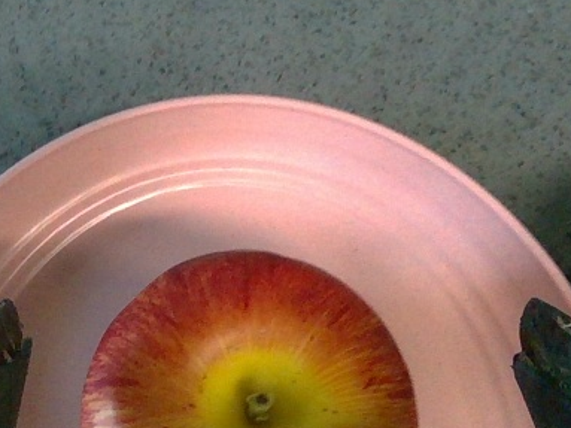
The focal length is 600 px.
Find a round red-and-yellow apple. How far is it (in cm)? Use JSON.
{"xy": [251, 397], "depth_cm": 11.0}
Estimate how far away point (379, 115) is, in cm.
22.0
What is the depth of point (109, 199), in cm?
18.2
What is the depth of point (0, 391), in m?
0.09
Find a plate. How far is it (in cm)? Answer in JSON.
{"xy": [157, 185], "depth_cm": 18.8}
